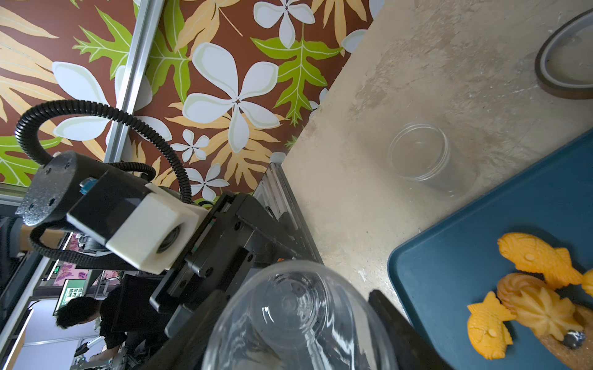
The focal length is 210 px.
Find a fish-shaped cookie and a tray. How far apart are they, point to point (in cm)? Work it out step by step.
Fish-shaped cookie: at (489, 334), depth ≈ 22.3 cm
Tray: at (447, 266), depth ≈ 27.5 cm
Difference in the image plane ≈ 5.0 cm
Depth difference = 27.5 − 22.3 = 5.2 cm
Distance = √(difference in the image plane² + depth difference²) = √(5.0² + 5.2²) = 7.2 cm
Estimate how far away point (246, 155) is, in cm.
66.8
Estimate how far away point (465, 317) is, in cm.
25.1
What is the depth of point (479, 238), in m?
0.257
